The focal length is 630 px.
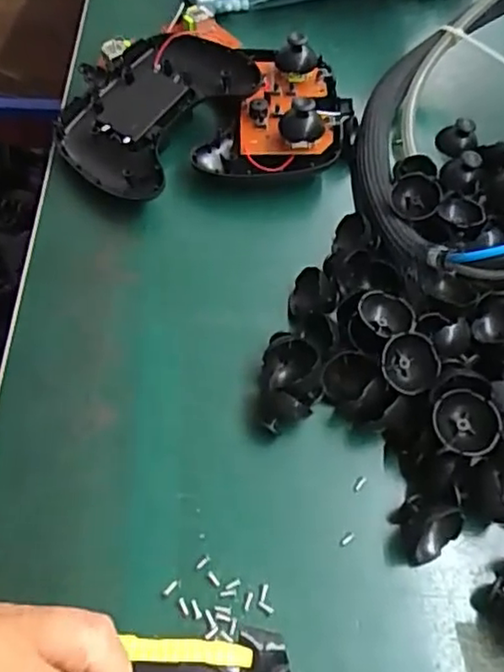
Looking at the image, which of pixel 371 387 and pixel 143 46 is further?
pixel 143 46

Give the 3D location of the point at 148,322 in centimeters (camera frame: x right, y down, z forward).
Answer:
(-5.4, -0.8, 32.4)

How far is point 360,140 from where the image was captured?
406 millimetres

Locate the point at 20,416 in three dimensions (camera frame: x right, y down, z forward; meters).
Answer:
(-0.107, 0.037, 0.292)

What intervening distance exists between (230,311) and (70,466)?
10.9cm

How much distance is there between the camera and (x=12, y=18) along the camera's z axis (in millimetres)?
946

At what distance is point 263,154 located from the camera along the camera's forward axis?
367 millimetres

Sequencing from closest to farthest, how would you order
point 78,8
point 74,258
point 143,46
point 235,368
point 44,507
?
point 44,507, point 235,368, point 74,258, point 143,46, point 78,8

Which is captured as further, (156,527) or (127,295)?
(127,295)

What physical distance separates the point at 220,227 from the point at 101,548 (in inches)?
7.13

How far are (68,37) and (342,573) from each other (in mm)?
937

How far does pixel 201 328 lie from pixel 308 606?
133mm

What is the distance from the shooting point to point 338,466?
30.2 cm

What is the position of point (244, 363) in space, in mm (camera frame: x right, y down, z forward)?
(-4, 13, 316)

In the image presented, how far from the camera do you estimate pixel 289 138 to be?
1.190 ft

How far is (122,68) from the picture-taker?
0.39 meters

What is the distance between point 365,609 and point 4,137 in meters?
0.86

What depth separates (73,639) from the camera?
0.636 ft

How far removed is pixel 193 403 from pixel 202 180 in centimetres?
14.4

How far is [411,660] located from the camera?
10.51 inches

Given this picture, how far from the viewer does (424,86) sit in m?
0.43

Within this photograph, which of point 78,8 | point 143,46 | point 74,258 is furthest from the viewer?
point 78,8
